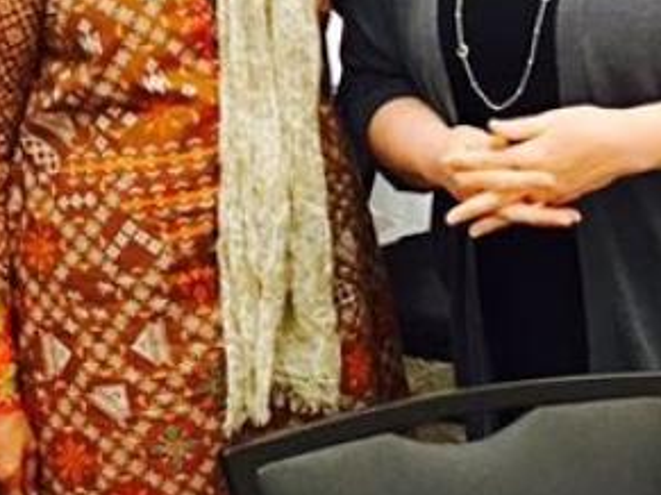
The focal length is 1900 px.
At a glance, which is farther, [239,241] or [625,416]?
[239,241]

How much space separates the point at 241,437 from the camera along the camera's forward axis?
6.89 ft

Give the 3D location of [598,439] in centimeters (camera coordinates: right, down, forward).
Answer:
(22, 16, 162)

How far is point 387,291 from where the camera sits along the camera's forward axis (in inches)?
87.9

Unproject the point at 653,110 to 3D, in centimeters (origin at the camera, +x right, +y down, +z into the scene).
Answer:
(30, -13, 181)

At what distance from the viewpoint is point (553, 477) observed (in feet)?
5.28

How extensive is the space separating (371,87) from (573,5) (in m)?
0.30

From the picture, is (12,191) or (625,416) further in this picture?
(12,191)

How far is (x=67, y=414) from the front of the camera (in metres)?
2.08

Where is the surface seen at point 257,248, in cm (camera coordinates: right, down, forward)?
(-8, 0, 203)

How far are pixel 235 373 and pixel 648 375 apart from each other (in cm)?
58

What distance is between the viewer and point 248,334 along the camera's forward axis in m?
2.06

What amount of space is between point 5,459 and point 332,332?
387mm

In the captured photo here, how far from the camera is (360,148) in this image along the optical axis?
7.06ft

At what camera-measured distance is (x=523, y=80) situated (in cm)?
191

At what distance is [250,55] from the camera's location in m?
1.99

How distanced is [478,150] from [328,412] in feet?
1.36

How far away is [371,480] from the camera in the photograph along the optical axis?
5.17ft

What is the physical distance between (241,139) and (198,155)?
1.9 inches

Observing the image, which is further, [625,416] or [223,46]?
[223,46]

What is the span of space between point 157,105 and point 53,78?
0.38ft
